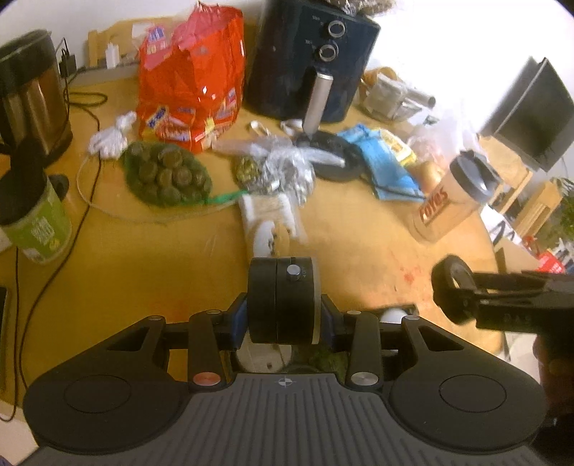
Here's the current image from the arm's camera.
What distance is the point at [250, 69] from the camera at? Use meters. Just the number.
0.485
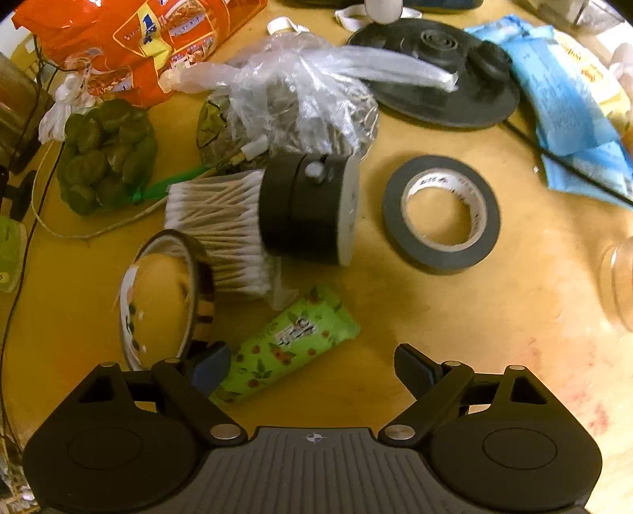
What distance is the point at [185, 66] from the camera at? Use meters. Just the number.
0.213
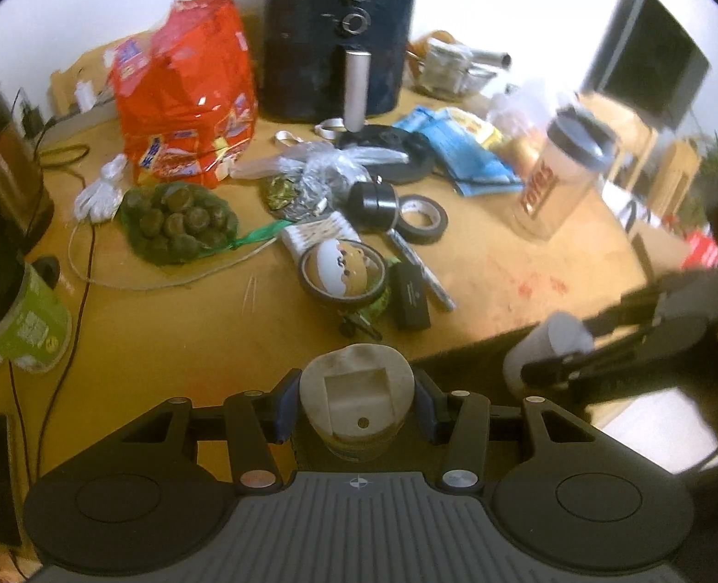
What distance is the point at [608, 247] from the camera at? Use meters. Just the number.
0.472
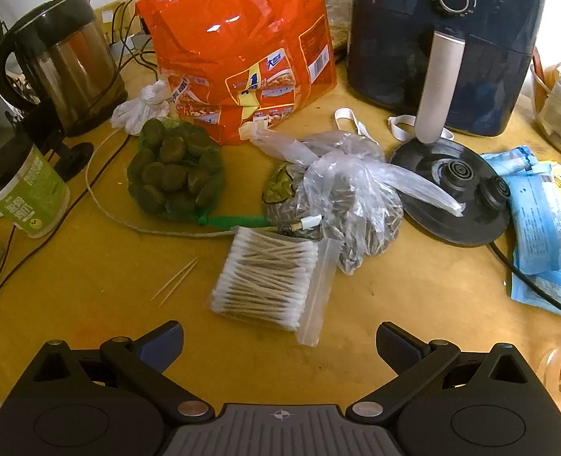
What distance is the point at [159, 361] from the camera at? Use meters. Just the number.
0.097
